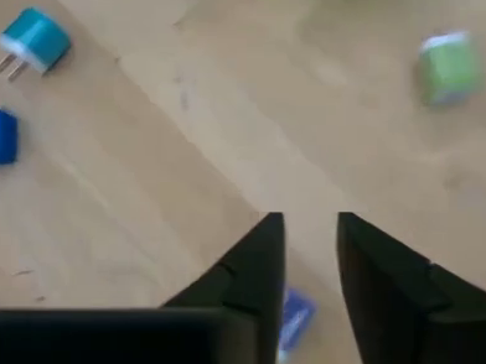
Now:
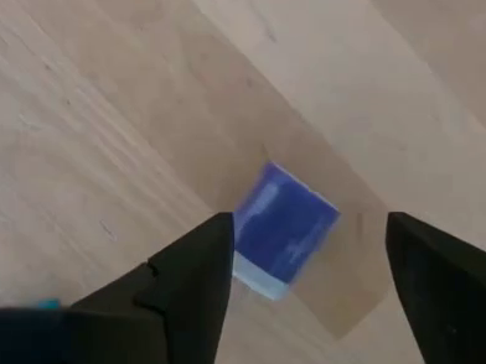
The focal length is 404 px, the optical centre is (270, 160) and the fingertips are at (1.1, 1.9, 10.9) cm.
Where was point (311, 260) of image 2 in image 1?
[303, 335]
